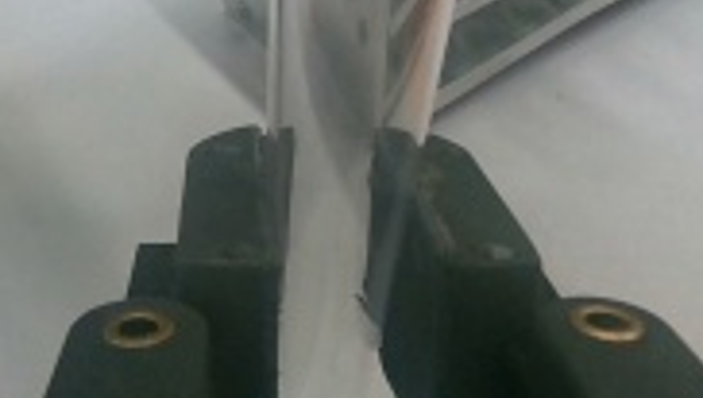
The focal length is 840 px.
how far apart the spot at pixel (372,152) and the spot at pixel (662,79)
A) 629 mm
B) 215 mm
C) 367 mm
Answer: B
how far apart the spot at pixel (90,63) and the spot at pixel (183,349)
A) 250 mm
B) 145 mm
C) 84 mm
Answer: A
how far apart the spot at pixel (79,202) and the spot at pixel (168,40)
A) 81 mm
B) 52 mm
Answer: A
